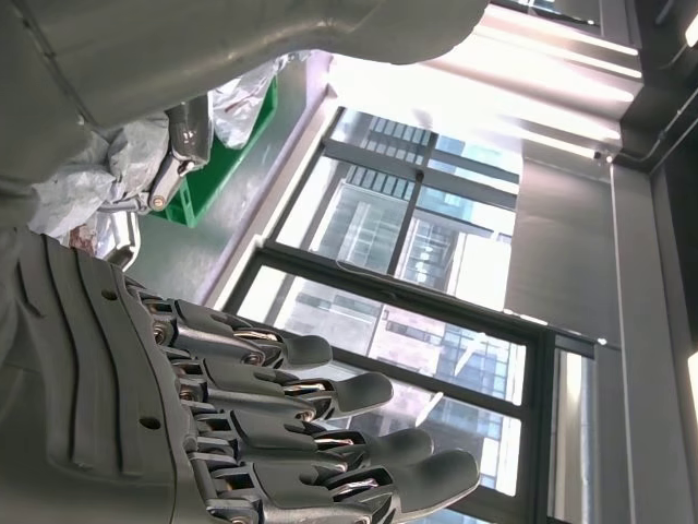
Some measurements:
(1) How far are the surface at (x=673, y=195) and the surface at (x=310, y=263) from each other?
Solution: Approximately 8.0 feet.
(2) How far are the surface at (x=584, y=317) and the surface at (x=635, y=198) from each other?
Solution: Approximately 3.5 feet.
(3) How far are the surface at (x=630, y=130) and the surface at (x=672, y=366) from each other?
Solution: Approximately 6.0 feet.
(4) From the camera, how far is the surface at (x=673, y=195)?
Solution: Approximately 9.9 feet.
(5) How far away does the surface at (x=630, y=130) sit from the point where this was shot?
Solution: Approximately 11.2 feet.
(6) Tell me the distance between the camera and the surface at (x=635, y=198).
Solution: Approximately 10.6 feet.
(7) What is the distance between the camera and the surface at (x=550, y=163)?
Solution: Approximately 12.1 feet.
